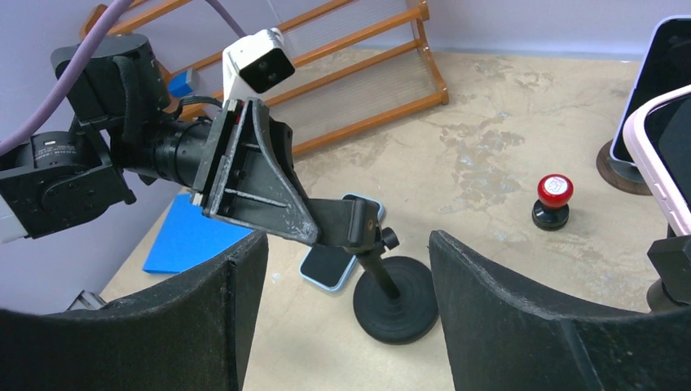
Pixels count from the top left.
[request] In the frame, which way do you look from the red-capped knob to find the pink phone: down or up?
[reply] up
[request] Does the red-capped knob show up to the left of the hand in the frame?
[reply] no
[request] Could you check whether the pink phone is right or left of the gripper in this image?
[reply] right
[request] Benchmarked against the red-capped knob, is the pink phone farther or closer from the viewer's standpoint?
[reply] closer
